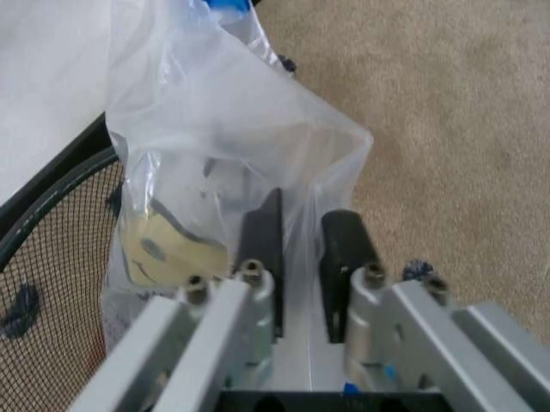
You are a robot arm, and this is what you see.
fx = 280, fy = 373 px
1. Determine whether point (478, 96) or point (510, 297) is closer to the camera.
point (510, 297)
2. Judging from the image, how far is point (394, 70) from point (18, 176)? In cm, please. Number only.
66.0
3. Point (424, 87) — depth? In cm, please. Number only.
54.7
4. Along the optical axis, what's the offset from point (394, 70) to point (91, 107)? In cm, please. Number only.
-12.4
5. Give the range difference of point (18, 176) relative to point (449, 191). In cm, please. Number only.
-7.2
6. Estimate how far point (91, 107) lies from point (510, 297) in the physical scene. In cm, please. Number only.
68.6
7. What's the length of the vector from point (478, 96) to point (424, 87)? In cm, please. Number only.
10.0
